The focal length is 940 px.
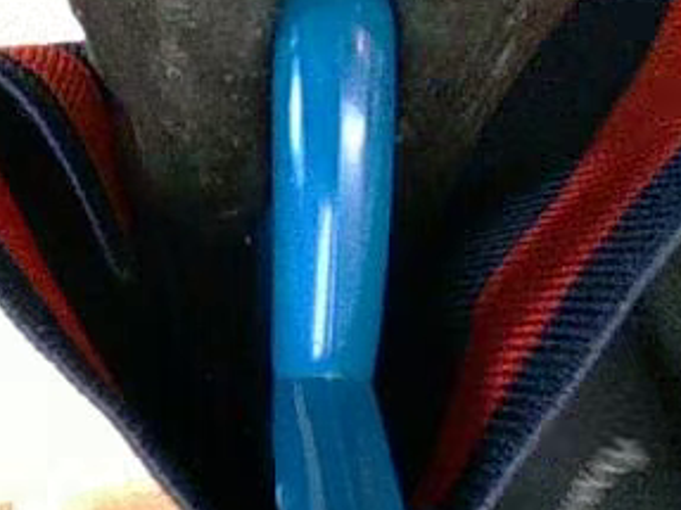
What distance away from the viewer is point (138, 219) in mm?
85

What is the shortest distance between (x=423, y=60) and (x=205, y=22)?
0.016 metres

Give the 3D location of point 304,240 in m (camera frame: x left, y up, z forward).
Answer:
(0.003, 0.001, 0.070)

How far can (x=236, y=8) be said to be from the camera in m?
0.063

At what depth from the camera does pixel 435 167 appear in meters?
0.080

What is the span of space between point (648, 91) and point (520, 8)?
0.103 feet

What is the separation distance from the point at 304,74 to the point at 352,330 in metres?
0.021

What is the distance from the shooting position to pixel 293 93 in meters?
0.065

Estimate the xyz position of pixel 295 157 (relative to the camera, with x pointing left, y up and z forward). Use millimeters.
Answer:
(3, 7, 67)

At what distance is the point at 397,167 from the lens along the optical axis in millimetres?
79

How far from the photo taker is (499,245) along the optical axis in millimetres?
87

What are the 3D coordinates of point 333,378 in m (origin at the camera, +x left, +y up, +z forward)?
(0.001, -0.010, 0.074)

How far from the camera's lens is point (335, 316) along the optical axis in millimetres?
72

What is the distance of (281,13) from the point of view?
6.4 cm

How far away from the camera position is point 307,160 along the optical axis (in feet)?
0.218
